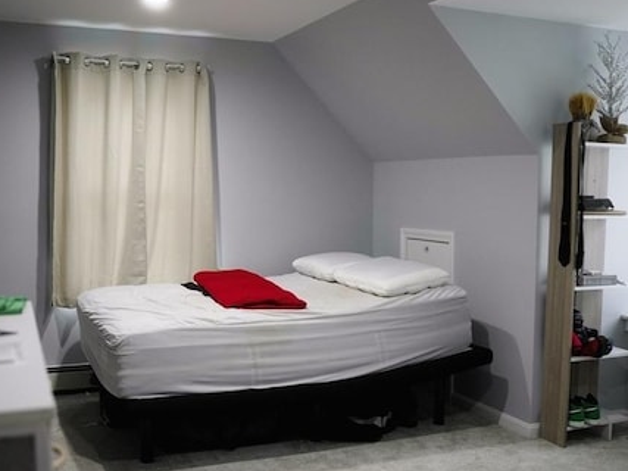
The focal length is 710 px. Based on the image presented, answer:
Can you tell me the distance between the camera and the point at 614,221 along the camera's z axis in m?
4.11

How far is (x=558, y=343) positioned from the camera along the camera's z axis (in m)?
3.68

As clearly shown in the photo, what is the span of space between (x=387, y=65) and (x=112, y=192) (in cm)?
193

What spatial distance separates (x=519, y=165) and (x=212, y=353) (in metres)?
1.97

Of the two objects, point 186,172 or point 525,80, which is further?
point 186,172

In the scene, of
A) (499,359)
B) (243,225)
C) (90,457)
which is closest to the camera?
(90,457)

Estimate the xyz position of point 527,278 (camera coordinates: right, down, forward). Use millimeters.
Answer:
(1171, 239, 3885)

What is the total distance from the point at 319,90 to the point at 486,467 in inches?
113

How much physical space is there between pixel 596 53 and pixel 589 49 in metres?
0.06

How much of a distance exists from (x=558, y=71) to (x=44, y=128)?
123 inches

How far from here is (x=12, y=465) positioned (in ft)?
4.38

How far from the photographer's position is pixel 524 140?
3790 mm

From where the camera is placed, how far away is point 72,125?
4459mm

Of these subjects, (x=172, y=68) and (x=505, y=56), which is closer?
(x=505, y=56)

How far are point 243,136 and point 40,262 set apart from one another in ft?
5.31

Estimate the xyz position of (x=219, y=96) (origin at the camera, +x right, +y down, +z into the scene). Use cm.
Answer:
(-66, -97, 495)

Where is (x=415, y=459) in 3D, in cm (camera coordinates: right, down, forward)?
(50, 110, 346)

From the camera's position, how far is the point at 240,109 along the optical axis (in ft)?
16.5

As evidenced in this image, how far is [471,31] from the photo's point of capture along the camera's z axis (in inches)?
141

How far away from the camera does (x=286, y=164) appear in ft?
17.0

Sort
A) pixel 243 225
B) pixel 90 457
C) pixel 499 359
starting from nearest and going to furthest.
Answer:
pixel 90 457
pixel 499 359
pixel 243 225

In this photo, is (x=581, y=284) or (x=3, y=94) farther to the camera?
(x=3, y=94)

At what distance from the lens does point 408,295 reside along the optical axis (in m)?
3.92
